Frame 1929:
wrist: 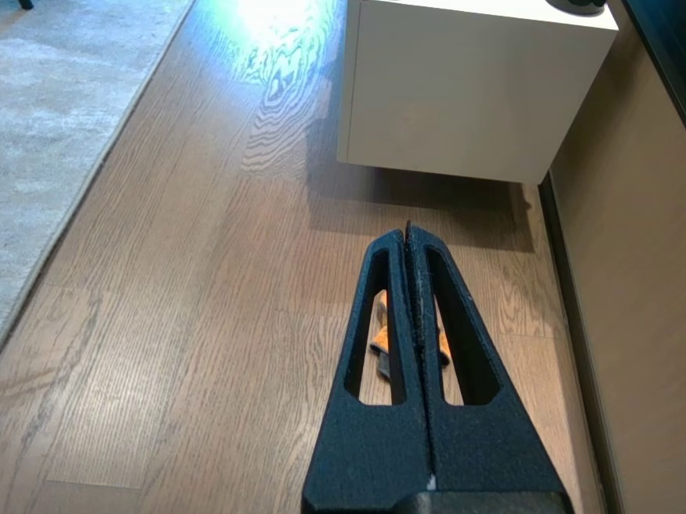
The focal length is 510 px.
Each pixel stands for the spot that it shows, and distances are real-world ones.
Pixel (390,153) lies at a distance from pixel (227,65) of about 60 cm.
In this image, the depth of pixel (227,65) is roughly 125 cm.
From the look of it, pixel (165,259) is 89 cm from the camera.
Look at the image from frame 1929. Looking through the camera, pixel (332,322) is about 83 cm away.
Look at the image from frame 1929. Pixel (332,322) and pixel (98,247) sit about 43 cm from each other.
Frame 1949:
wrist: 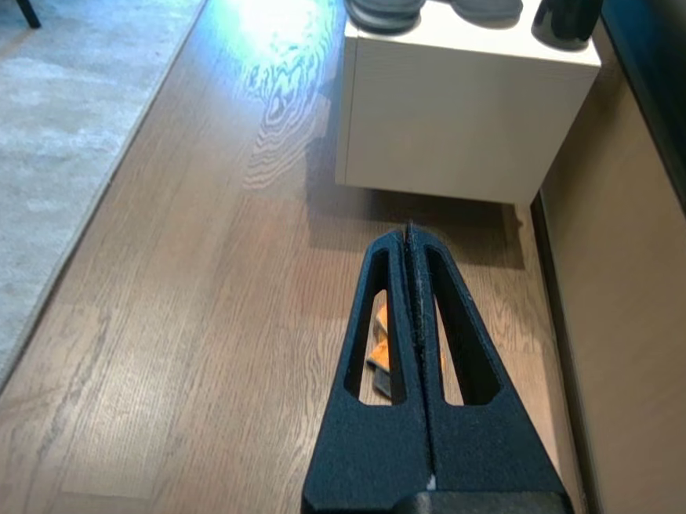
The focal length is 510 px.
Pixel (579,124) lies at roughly 90 cm from the camera.
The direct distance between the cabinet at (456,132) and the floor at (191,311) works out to 55 cm.
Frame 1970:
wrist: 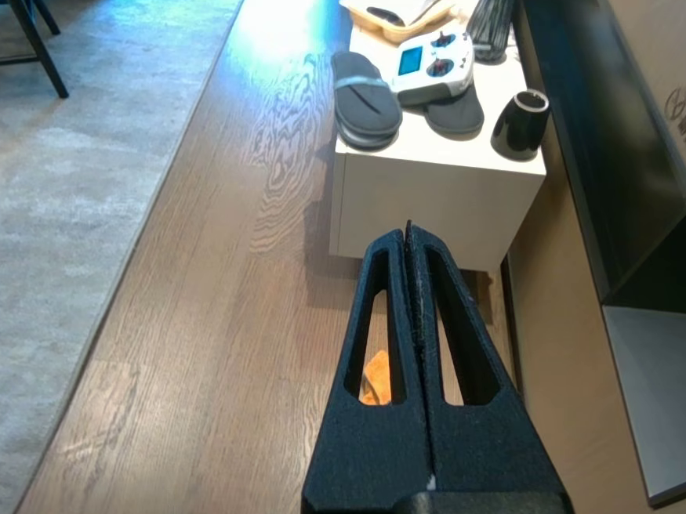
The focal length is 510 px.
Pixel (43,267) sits 117 cm from the camera.
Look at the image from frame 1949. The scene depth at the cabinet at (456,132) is 83 cm.
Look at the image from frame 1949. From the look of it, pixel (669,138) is 63 cm from the camera.
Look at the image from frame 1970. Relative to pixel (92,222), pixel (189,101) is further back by 31 cm.
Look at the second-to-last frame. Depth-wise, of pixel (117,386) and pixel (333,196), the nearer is pixel (117,386).
